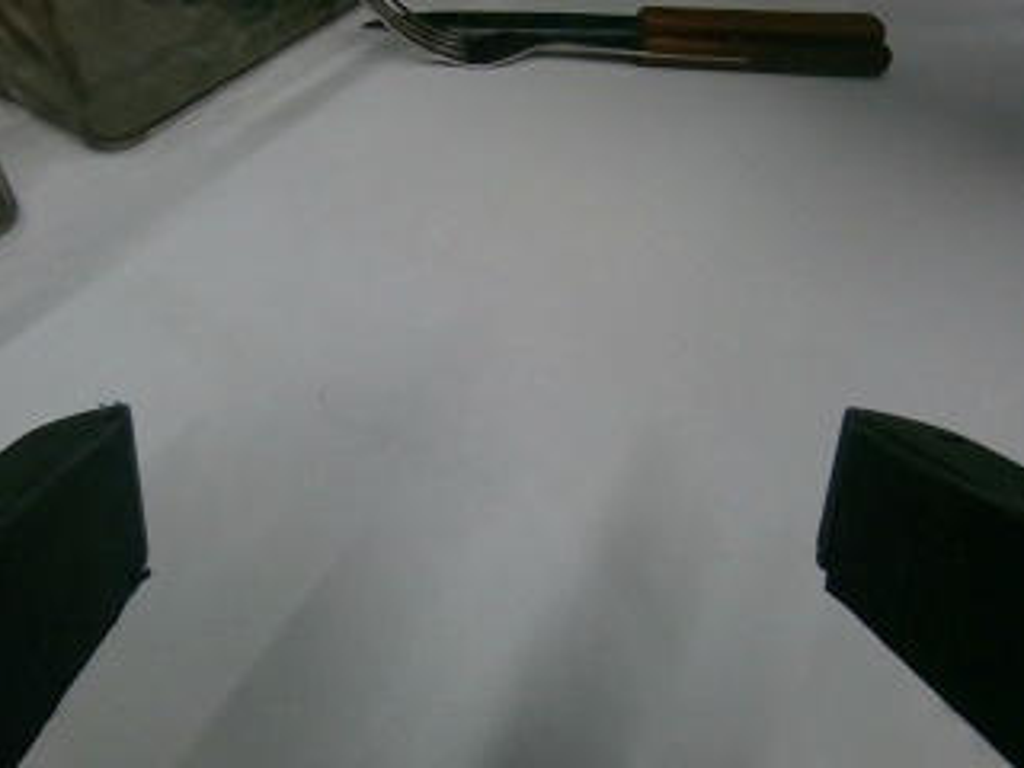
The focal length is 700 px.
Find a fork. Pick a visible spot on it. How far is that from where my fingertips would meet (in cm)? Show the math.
Where the fingertips would meet: pixel (478, 429), depth ≈ 11.4 cm
Fork: pixel (705, 40), depth ≈ 25.7 cm
Forward = object depth - fingertip depth = 25.7 - 11.4 = 14.3 cm
Right of the fingertips ≈ 9.7 cm
Down from the fingertips ≈ -13.6 cm
Straight-line distance = sqrt(forward^2 + right^2 + down^2) = sqrt(14.3^2 + 9.7^2 + (-13.6)^2) = 22.0 cm
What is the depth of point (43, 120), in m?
0.21
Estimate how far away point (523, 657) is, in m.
0.12
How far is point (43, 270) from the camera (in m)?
0.17
